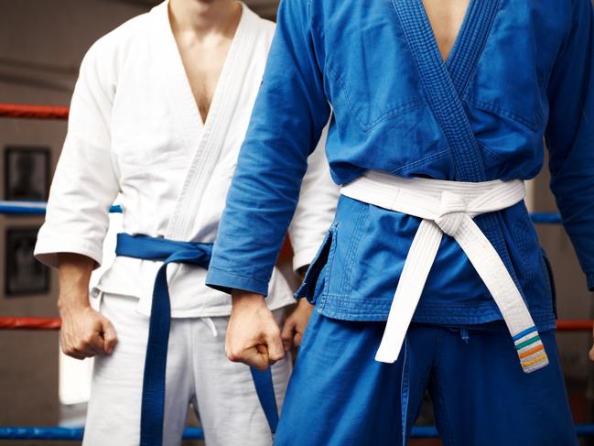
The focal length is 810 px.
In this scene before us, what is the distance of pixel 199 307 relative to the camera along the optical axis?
138cm

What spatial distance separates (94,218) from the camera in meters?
1.43

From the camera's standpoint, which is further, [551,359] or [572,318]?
[572,318]

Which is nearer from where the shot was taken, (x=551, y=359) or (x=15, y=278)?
(x=551, y=359)

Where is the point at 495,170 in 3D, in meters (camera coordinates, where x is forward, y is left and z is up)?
(0.99, -0.24, 0.06)

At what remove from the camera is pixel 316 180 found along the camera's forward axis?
143 centimetres

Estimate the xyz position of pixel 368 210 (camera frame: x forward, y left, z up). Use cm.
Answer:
(100, -9, 2)

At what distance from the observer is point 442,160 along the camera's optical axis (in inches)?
37.6

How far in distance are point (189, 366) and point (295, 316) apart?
8.0 inches

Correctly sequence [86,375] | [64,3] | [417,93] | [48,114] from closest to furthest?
[417,93]
[48,114]
[64,3]
[86,375]

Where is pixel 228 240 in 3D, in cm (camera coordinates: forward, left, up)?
(106, 9, -2)

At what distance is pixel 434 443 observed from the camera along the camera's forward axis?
558cm

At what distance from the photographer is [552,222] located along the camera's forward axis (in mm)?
1822

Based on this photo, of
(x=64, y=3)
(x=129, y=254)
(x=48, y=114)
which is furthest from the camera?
(x=64, y=3)

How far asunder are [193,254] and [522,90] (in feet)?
2.08

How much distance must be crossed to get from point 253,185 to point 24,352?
5.97 metres

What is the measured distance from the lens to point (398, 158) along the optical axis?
957 millimetres

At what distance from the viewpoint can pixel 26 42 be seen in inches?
235

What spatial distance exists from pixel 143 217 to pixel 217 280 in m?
0.40

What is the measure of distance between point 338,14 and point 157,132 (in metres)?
0.50

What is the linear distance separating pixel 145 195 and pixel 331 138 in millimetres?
477

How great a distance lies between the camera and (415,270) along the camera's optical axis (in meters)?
0.96

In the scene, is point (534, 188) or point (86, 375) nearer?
point (534, 188)
